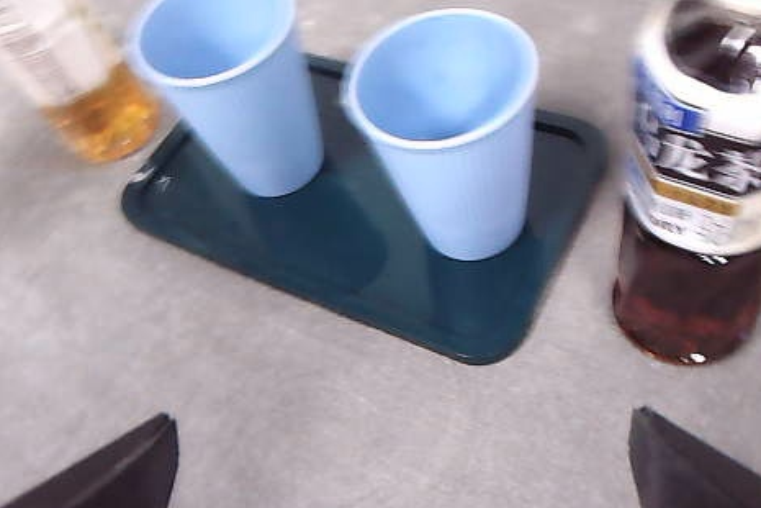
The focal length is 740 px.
For an observer way out past the bottle at (743, 64) and the blue cup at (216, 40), facing the camera, which would be the foreground object, the bottle at (743, 64) or the blue cup?
Options: the bottle | the blue cup
Answer: the blue cup
Starting from the middle of the photo, should the arm slide right or left to avoid the blue cup?
Options: left | right
Answer: right
If every pixel's x is replaced by the image width minus x, which side of the bottle at (743, 64) does the blue cup land on, left or right?
Options: right | left
Answer: right
With one ping from a sonar on the camera, would it pick up the echo off the blue cup before the one off the bottle at (743, 64)?
Options: yes | no
Answer: no
